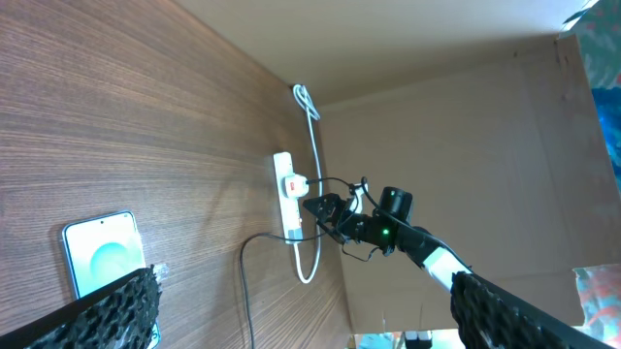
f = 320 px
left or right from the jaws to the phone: left
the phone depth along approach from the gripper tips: 16.5 centimetres
